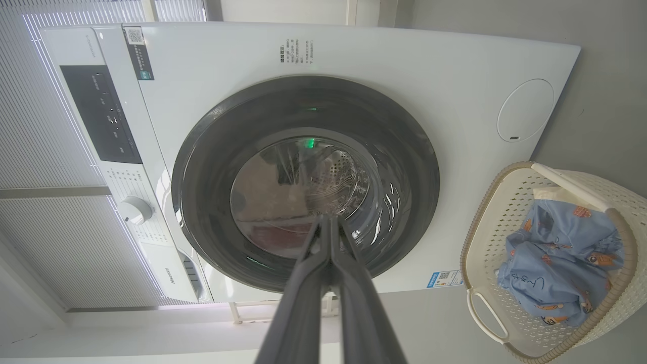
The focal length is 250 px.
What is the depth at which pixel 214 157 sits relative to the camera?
0.374 m

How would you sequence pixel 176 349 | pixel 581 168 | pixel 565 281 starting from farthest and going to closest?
pixel 176 349, pixel 581 168, pixel 565 281

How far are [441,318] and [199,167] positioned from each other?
34.15 inches

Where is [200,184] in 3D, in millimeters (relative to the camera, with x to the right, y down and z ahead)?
(-195, 5, 398)

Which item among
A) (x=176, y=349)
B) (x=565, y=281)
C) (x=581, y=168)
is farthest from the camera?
(x=176, y=349)

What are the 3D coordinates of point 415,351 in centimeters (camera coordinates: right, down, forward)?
(39.6, 72.2, 103.2)

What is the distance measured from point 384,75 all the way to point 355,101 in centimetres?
6.4

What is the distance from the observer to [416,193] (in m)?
0.431

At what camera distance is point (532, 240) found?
38.0 cm

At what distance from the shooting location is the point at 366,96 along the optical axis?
1.094ft

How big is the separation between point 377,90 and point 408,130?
0.076m

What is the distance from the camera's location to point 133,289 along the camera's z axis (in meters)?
1.629

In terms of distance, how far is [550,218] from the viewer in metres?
0.372

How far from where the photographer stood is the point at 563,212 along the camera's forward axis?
0.305 m

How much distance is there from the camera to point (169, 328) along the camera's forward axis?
1.689 m

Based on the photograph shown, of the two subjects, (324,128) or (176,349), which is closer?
(324,128)

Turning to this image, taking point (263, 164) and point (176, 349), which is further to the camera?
point (176, 349)

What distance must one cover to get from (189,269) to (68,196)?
1.225 metres

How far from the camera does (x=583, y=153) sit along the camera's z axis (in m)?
0.378

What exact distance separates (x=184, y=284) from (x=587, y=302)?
715mm

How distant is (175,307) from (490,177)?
209.8cm

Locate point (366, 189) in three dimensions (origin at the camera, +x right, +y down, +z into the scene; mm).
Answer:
(88, 16, 490)

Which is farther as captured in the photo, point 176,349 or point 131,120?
point 176,349
